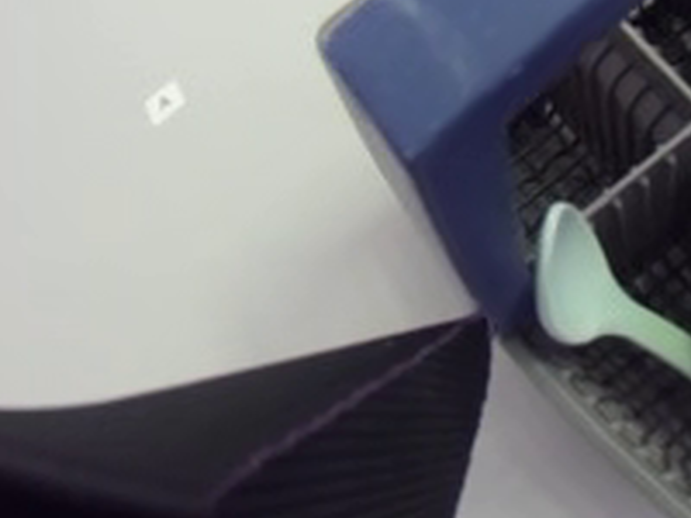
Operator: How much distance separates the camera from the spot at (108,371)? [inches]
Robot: Somewhere near 12.8 inches.
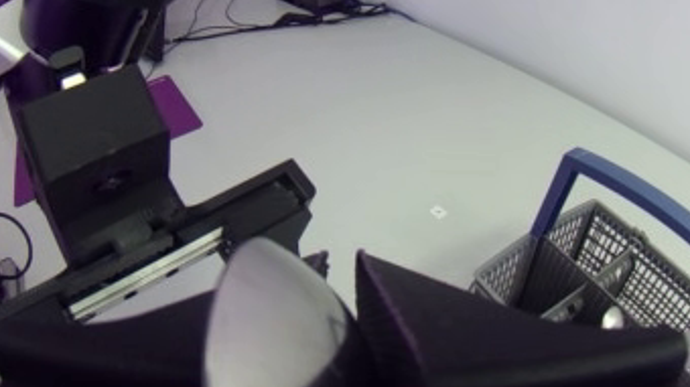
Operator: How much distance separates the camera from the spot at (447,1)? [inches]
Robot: Somewhere near 35.1 inches.
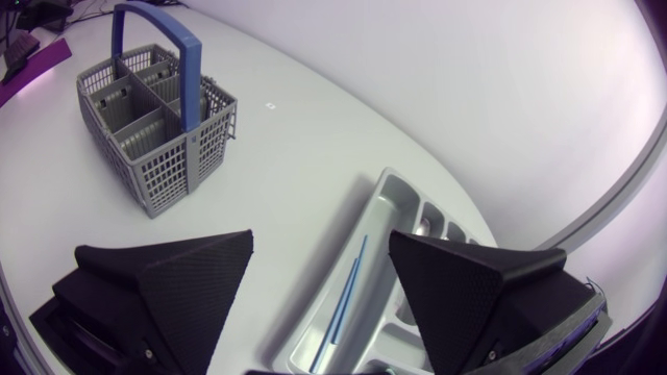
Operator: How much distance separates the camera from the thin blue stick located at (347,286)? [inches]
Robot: Somewhere near 11.6 inches.
